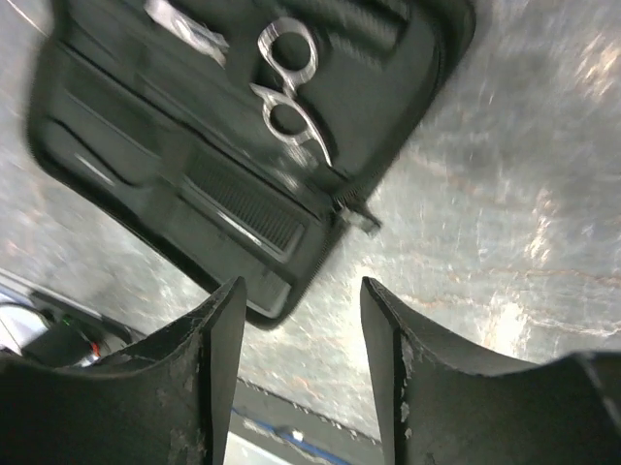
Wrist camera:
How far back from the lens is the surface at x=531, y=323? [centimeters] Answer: About 19.5 centimeters.
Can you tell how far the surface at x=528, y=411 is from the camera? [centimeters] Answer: Maybe 4.3 centimeters.
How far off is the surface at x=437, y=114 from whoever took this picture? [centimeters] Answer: 16.4 centimeters from the camera.
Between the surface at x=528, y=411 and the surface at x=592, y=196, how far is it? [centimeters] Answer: That's roughly 14.7 centimeters.
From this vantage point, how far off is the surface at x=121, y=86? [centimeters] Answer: Somewhere near 23.1 centimeters.
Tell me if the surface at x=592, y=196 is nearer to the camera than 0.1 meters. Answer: No
